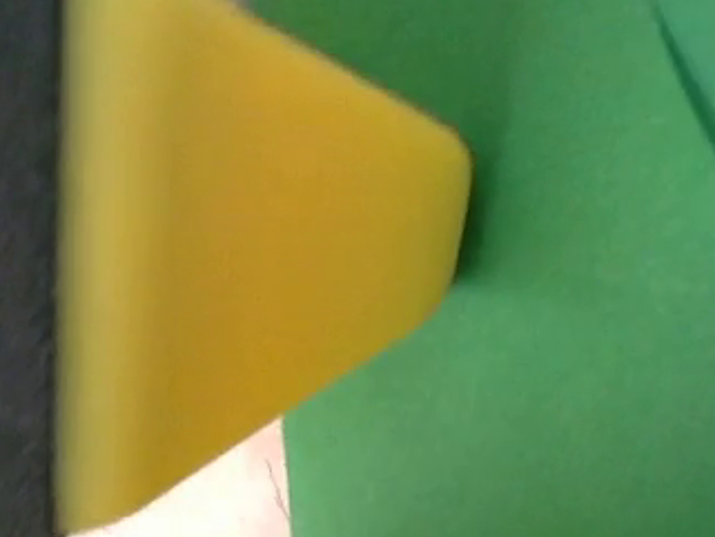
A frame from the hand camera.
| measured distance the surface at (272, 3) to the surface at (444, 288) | 3.7 cm. |
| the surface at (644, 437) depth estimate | 7.0 cm. |
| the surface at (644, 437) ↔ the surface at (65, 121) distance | 5.1 cm. |
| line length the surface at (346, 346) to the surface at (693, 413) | 2.7 cm. |
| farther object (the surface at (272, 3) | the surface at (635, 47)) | The surface at (272, 3). |
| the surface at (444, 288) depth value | 7.4 cm. |
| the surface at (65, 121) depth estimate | 3.9 cm. |
